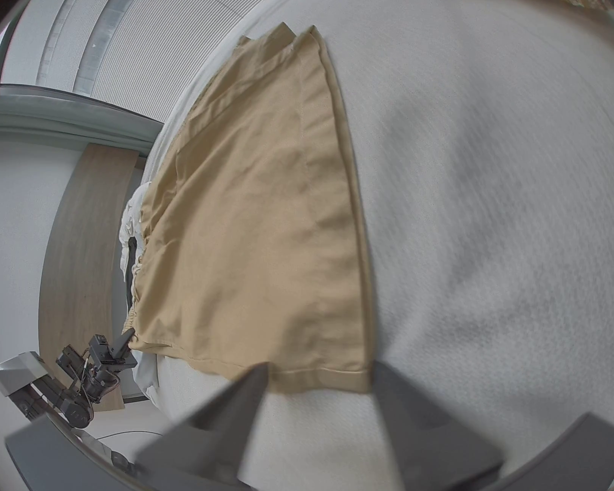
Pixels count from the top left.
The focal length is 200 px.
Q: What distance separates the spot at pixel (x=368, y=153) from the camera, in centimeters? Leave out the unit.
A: 7.9
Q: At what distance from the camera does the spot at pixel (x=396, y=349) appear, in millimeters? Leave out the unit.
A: 61
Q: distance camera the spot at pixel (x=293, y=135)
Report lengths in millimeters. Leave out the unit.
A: 116
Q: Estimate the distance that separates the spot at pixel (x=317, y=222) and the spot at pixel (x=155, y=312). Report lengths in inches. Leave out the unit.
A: 11.7
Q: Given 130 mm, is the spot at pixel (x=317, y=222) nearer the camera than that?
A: yes
